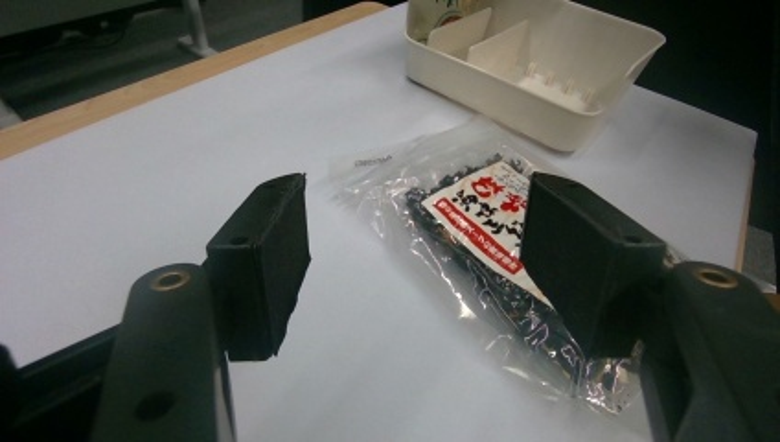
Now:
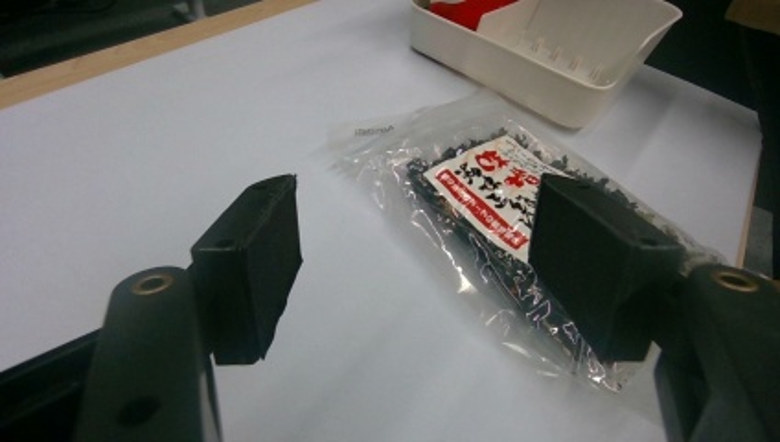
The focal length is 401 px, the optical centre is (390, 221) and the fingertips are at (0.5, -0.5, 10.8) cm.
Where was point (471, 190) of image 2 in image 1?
[468, 217]
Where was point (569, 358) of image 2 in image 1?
[568, 381]
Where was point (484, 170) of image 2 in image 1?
[480, 196]
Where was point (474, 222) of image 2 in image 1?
[471, 248]
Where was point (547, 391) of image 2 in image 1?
[548, 414]
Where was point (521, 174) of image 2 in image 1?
[516, 199]
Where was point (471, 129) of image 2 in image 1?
[467, 156]
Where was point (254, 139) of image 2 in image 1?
[258, 172]
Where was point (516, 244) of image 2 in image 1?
[513, 269]
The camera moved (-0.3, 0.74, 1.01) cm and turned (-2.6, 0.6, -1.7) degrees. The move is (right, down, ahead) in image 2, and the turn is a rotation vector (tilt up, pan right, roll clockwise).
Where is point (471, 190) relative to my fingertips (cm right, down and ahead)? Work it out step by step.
Same point in image 1: (468, 217)
Lens distortion: small
Corrected for the turn = (468, 217) rotated by (2.6, -0.6, 1.7) degrees = (464, 201)
Shift in y = 201 - 190 = 11 px
Pixels from centre = 201 - 221 = -20 px
Depth = (focal length * move down - pixels from centre * move ahead) / shift = (401 * 0.74 - (-20) * 1.01) / 11 = (296.74 - (-20.2)) / 11 = 316.94 / 11 = 28.8 cm
Right of the camera = (x - centre x) * depth / focal length = (471 - 390) * 28.8 / 401 = 5.8 cm
Down from the camera = (y - centre y) * depth / focal length = (190 - 221) * 28.8 / 401 = -2.2 cm
From the fingertips = (right, down, depth) - fingertips = (5.8, -2.2, 28.8) - (0.5, -0.5, 10.8) = (5.3, -1.7, 18.0) cm
Is that point where the fingertips would close? no
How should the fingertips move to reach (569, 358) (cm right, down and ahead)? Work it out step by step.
Same point in image 1: (568, 381)
Lens distortion: small
Corrected for the turn = (568, 381) rotated by (2.6, -0.6, 1.7) degrees = (556, 365)
Shift in x = 556 - 569 = -13 px
Pixels from centre = 556 - 390 = 166 px
Depth = (focal length * move right - pixels from centre * move ahead) / shift = (401 * (-0.3) - 166 * 1.01) / (-13) = (-120.3 - 167.66) / (-13) = -287.96 / (-13) = 22.2 cm
Right of the camera = (x - centre x) * depth / focal length = (569 - 390) * 22.2 / 401 = 9.9 cm
Down from the camera = (y - centre y) * depth / focal length = (358 - 221) * 22.2 / 401 = 7.6 cm
From the fingertips = (right, down, depth) - fingertips = (9.9, 7.6, 22.2) - (0.5, -0.5, 10.8) = (9.4, 8.1, 11.4) cm
Is that point where the fingertips would close? no
